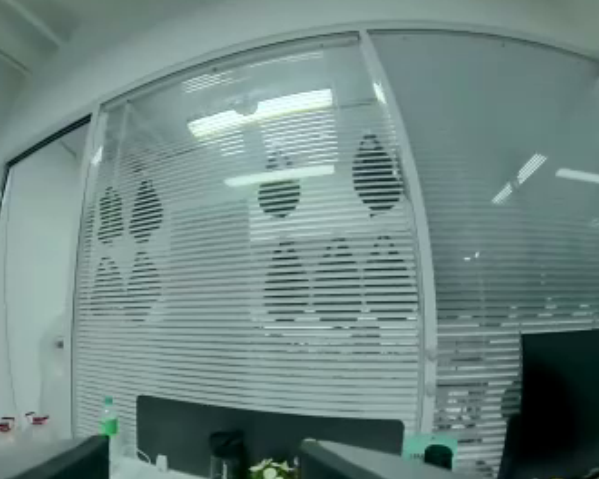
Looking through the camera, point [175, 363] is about 759 millimeters away.
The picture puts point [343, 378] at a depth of 724 millimeters.
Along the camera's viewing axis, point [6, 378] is 978 millimeters out.
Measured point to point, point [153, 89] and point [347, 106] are 856 millimeters apart.
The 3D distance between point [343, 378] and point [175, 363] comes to 532 millimeters.
